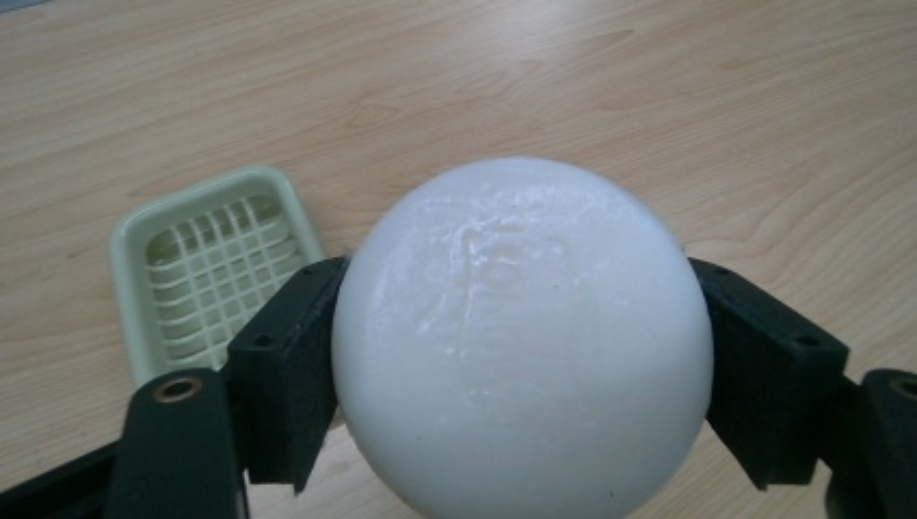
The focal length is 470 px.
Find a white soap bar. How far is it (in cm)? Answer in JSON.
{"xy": [524, 342], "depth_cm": 7.0}
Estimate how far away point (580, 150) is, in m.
0.272
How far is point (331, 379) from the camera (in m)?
0.083
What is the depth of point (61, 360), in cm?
21.7
